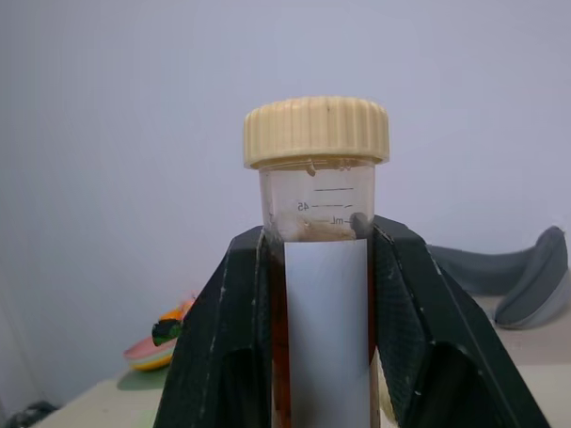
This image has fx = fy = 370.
What is the Euclidean distance between the spot at pixel (x=383, y=134) and the spot at pixel (x=344, y=254)? In inches, please. Number only.

1.1

Tell me the distance from the viewpoint to the spot at pixel (x=365, y=359). In inches, please. Number only.

3.2

How far would I have to move to get from the spot at pixel (x=116, y=203) to the spot at pixel (x=156, y=153) in a straight line? In inches, please. Number only.

7.1

